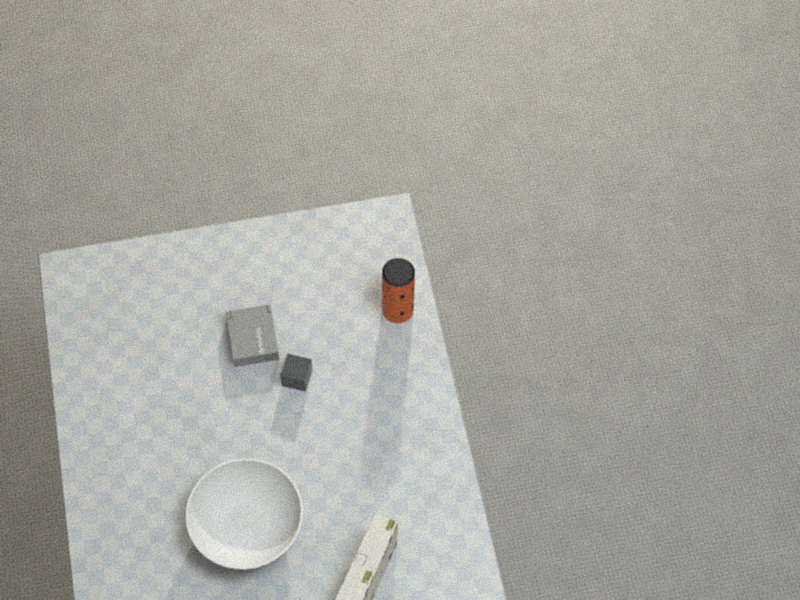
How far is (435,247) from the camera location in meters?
3.426

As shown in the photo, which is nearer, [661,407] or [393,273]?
[393,273]

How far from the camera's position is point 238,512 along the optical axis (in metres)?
2.406

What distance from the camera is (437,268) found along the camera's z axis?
3.401 m

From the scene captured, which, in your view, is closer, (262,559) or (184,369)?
(262,559)

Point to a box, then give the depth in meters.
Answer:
(252, 335), 2.523 meters

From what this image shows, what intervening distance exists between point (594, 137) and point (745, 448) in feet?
2.669

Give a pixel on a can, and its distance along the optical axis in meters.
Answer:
(398, 290), 2.463 meters

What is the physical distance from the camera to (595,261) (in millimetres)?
3413

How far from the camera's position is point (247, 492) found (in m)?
2.417

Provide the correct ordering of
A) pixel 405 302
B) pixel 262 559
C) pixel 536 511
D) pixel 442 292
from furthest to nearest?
pixel 442 292 → pixel 536 511 → pixel 405 302 → pixel 262 559

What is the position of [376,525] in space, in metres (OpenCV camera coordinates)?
(-0.035, 0.334, 2.301)

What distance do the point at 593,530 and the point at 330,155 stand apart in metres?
1.048

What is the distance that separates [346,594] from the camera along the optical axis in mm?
2251

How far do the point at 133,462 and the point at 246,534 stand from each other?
21.9 centimetres

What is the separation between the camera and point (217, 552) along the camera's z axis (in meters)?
2.359

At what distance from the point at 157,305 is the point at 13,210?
101.4 centimetres

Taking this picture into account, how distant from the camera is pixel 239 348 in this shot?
2512 millimetres

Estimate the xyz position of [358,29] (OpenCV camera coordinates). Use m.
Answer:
(-0.099, -0.645, 3.707)
